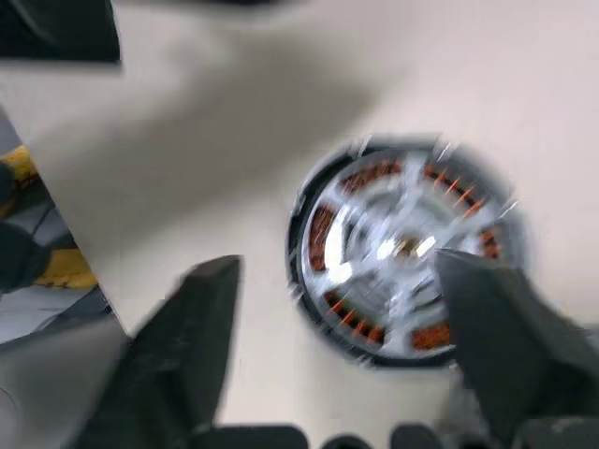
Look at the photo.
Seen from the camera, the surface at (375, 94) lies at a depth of 205 mm.
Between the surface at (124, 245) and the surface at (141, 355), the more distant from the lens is the surface at (124, 245).
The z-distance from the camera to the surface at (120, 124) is 218 mm.
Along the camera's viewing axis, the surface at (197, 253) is 194 mm out.
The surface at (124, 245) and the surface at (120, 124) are 74 mm apart.
